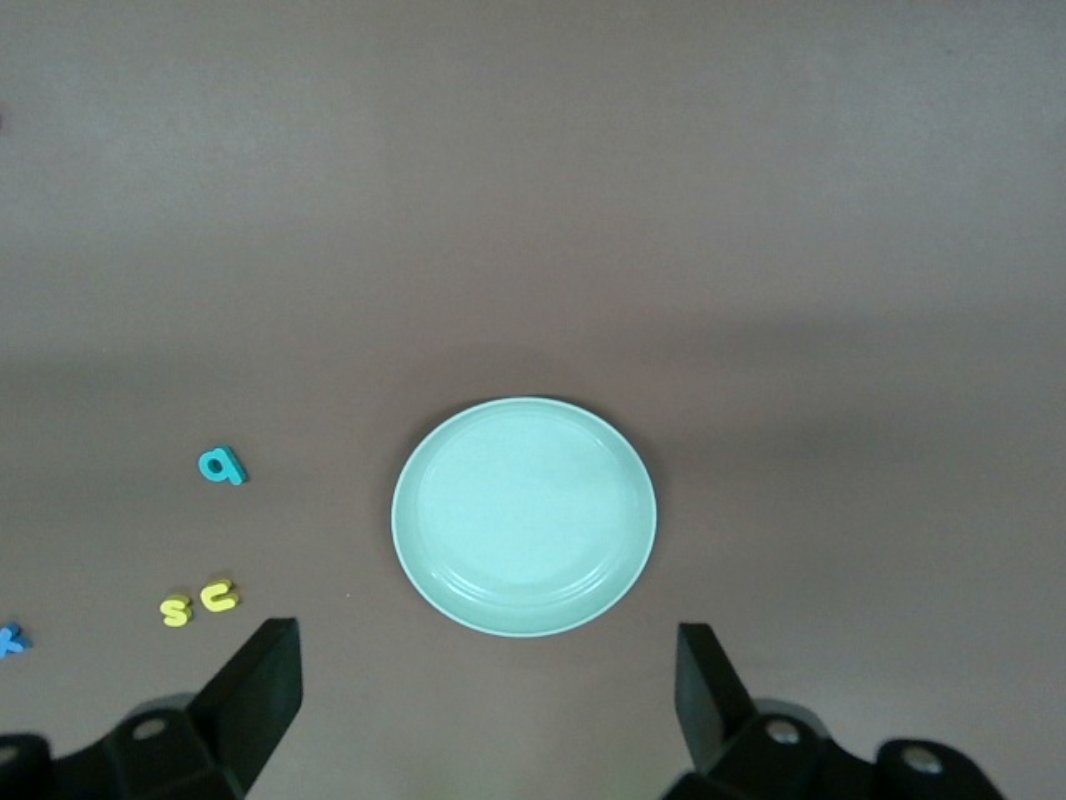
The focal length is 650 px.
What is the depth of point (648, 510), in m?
0.485
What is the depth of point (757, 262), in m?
0.455
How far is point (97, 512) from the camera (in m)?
0.493
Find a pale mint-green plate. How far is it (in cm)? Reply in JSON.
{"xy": [523, 504], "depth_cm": 50.0}
